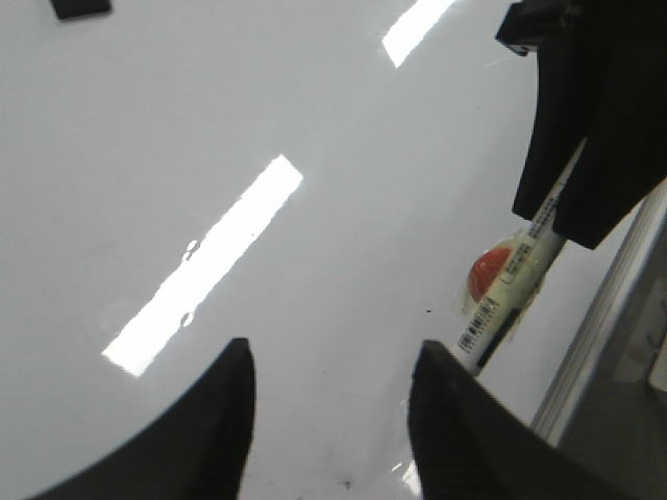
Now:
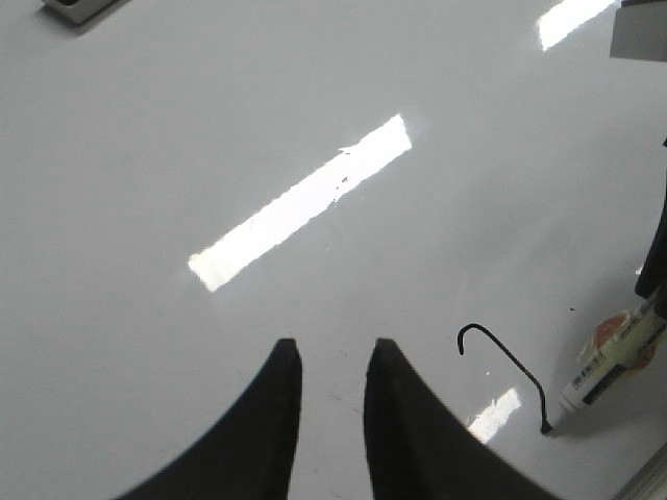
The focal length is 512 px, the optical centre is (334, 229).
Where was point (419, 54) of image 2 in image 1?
[241, 109]
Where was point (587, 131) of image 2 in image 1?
[407, 146]
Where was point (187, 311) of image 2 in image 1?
[42, 433]
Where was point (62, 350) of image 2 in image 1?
out of view
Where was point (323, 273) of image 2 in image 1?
[184, 348]
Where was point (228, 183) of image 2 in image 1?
[66, 283]
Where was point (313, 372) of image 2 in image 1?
hidden
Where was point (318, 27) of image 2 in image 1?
[135, 103]
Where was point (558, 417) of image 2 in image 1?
hidden
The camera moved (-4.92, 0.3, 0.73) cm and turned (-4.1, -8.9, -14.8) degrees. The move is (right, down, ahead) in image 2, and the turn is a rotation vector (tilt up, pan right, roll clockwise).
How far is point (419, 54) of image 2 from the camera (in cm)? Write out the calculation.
Match in image 1: (241, 109)
Lens distortion: small
With the camera's turn undone = (241, 109) rotated by (4.1, 8.9, 14.8) degrees = (358, 62)
Disparity in x = 358 - 419 = -61 px
Pixels from centre = 358 - 334 = 24 px
Depth = (focal length × move right - pixels from centre × move ahead) / disparity = (512 × (-4.92) - 24 × 0.73) / (-61) = (-2519.04 - 17.52) / (-61) = -2536.56 / (-61) = 41.6 cm
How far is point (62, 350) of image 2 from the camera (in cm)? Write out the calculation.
Match in image 1: out of view, so can't triangulate
Estimated depth ≈ 31.0 cm
